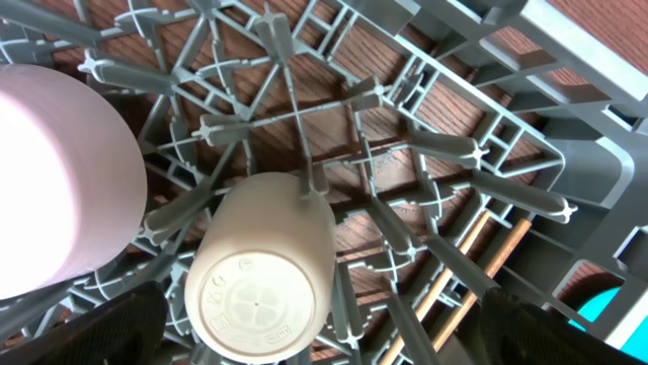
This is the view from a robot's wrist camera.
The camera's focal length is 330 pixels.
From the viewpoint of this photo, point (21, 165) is 5.2in away.
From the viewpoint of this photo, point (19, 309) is 7.4in away.
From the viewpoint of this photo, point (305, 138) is 8.2in away.
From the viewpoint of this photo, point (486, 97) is 8.4in away.
